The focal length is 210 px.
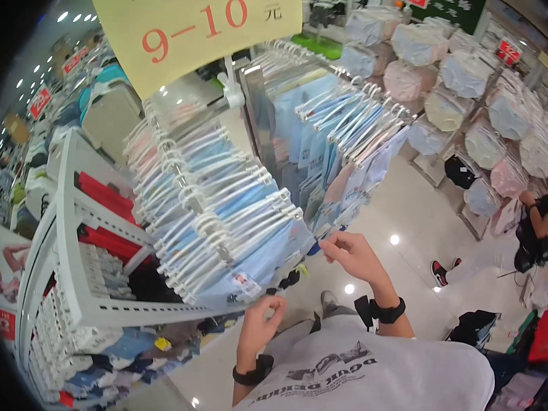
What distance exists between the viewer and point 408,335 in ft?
0.988

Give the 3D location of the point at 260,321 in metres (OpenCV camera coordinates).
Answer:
(-0.030, 0.218, 0.356)

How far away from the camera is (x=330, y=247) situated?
0.349m

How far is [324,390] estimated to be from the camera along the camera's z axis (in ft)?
0.632

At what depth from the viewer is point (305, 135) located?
0.504m

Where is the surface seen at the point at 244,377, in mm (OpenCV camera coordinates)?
(-71, 333, 309)

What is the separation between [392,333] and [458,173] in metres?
1.549

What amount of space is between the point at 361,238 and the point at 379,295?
0.380ft

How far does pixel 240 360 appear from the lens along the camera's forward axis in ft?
1.086

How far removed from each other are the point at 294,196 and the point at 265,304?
21.11 inches

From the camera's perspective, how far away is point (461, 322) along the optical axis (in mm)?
876

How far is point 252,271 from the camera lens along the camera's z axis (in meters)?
0.391

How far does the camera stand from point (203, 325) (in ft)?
2.807

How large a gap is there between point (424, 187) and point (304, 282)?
1346 millimetres

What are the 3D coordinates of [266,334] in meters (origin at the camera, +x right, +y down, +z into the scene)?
(-0.021, 0.243, 0.345)

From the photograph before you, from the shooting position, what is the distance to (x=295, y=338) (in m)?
0.453

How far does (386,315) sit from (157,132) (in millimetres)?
573

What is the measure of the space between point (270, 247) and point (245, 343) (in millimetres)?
197
